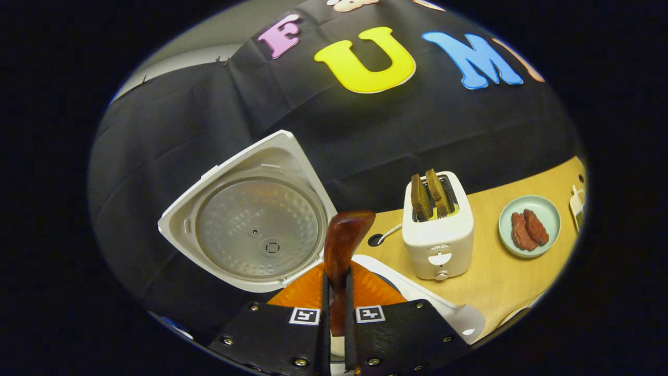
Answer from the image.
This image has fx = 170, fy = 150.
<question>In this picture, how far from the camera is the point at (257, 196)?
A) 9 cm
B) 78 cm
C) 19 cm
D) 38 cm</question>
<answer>C)</answer>
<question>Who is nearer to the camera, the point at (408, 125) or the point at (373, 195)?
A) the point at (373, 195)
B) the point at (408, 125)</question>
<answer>B)</answer>
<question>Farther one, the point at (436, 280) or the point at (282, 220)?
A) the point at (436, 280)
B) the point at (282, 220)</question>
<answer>A)</answer>
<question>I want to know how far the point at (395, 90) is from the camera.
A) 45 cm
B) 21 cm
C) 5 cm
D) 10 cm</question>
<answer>A)</answer>
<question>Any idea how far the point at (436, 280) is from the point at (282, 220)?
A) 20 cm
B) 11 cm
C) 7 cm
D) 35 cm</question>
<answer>D)</answer>
